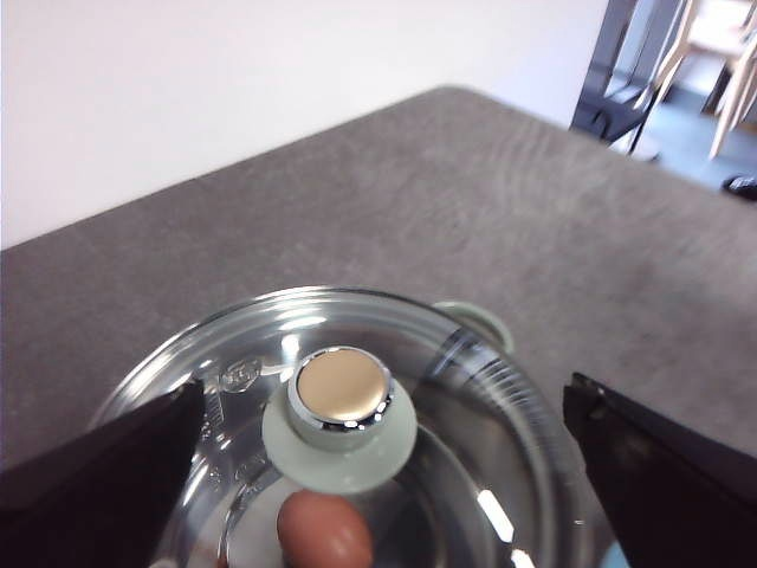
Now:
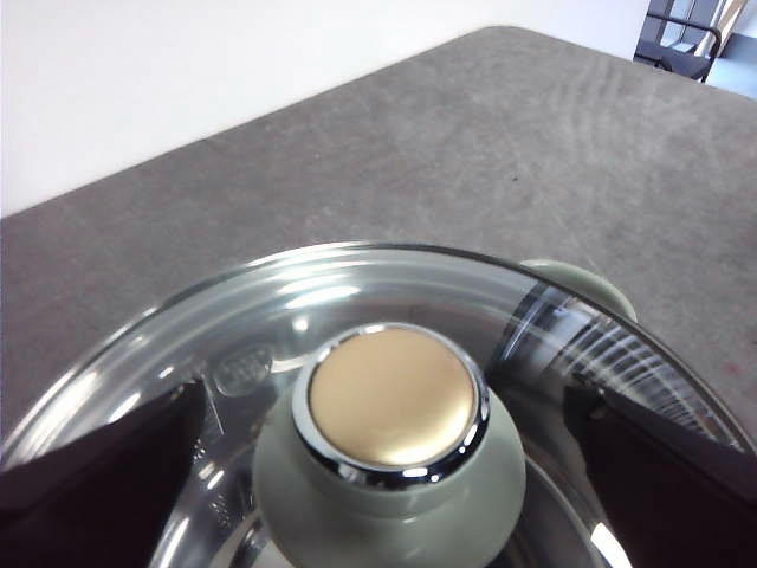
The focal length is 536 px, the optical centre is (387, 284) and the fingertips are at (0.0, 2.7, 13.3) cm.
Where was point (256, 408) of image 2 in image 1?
[252, 397]
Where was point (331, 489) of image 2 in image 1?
[306, 434]
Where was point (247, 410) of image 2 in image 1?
[243, 401]
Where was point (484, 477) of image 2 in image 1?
[389, 432]
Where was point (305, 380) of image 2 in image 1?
[295, 376]
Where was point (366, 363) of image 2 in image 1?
[329, 369]
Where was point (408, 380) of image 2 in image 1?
[351, 378]
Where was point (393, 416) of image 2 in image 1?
[341, 397]
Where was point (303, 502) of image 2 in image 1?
[291, 444]
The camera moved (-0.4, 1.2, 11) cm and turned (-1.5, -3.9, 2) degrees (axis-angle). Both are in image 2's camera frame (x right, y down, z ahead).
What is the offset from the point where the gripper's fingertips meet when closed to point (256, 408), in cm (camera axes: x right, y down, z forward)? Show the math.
Match in image 1: (252, 397)
Lens distortion: small
With the camera's turn undone = (252, 397) rotated by (1.5, 3.9, -2) degrees = (294, 385)
Disparity in x = 294 − 256 = 38 px
Pixels from centre = 294 − 387 = -93 px
Depth = (focal length × move right − pixels from centre × move ahead) / disparity = (536 × (-0.4) − (-93) × 11) / 38 = (-214.4 − (-1023)) / 38 = 808.6 / 38 = 21.3 cm
Right of the camera = (x − centre x) × depth / focal length = (256 − 387) × 21.3 / 536 = -5.2 cm
Down from the camera = (y − centre y) × depth / focal length = (408 − 284) × 21.3 / 536 = 4.9 cm
From the fingertips = (right, down, depth) − fingertips = (-5.2, 4.9, 21.3) − (0.0, 2.7, 13.3) = (-5.2, 2.2, 8.0) cm
Is that point where the fingertips would close? no
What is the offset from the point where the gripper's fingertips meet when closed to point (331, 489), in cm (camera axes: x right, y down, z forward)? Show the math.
Match in image 1: (306, 434)
Lens distortion: small
With the camera's turn undone = (306, 434) rotated by (1.5, 3.9, -2) degrees = (348, 420)
Disparity in y = 420 − 489 = -69 px
Pixels from centre = 420 − 284 = 136 px
Depth = (focal length × move down − pixels from centre × move ahead) / disparity = (536 × 1.2 − 136 × 11) / (-69) = (643.2 − 1496) / (-69) = -852.8 / (-69) = 12.4 cm
Right of the camera = (x − centre x) × depth / focal length = (331 − 387) × 12.4 / 536 = -1.3 cm
Down from the camera = (y − centre y) × depth / focal length = (489 − 284) × 12.4 / 536 = 4.7 cm
From the fingertips = (right, down, depth) − fingertips = (-1.3, 4.7, 12.4) − (0.0, 2.7, 13.3) = (-1.3, 2.0, -0.9) cm
Is that point where the fingertips would close? maybe
